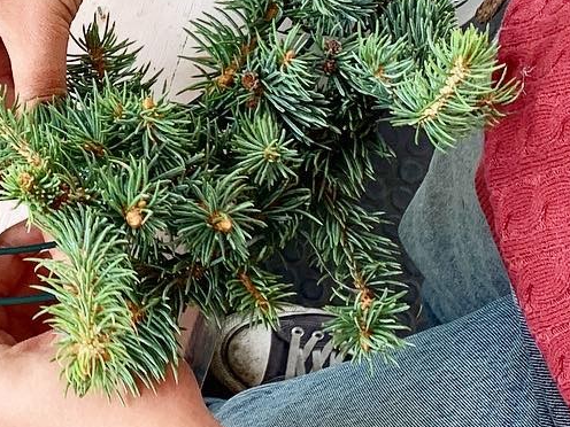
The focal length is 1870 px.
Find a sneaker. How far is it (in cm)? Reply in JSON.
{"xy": [271, 349], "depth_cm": 113.4}
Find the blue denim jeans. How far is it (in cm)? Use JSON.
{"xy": [457, 416], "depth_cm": 85.1}
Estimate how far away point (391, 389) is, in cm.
87.4
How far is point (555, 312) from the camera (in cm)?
75.1
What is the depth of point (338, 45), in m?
0.710
